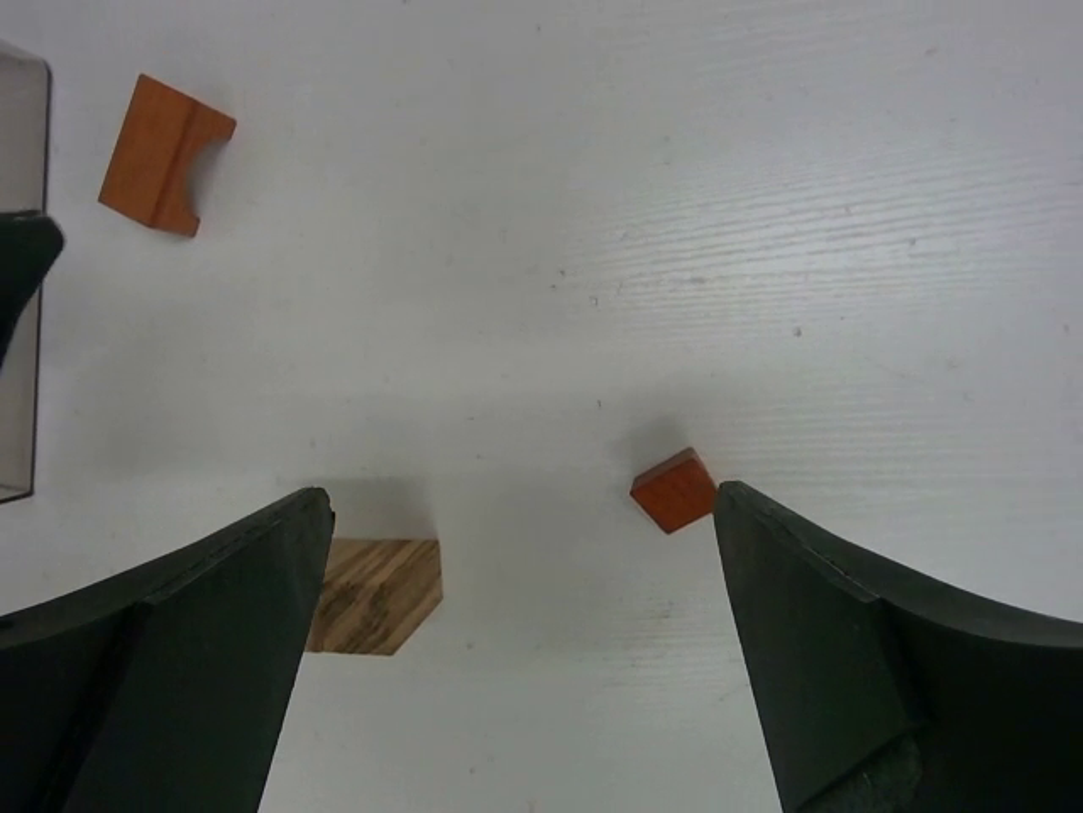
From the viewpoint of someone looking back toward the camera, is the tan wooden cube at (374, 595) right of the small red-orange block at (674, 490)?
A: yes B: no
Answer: A
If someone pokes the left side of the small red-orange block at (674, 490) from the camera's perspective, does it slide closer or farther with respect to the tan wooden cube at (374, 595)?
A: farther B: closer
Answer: A
